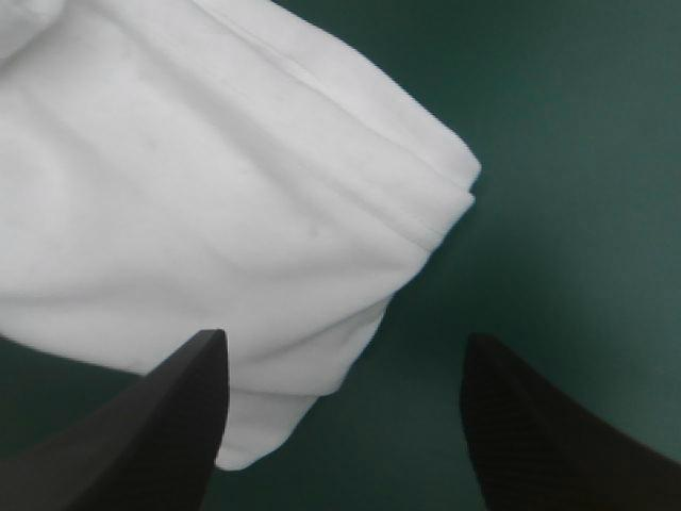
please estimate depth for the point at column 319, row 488 around 0.199 m
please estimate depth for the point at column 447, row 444 around 0.187 m
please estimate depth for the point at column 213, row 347 around 0.108 m
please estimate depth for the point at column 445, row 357 around 0.188 m
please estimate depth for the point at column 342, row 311 around 0.184 m
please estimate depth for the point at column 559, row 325 around 0.177 m
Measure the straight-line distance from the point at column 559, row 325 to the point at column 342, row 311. around 0.073 m
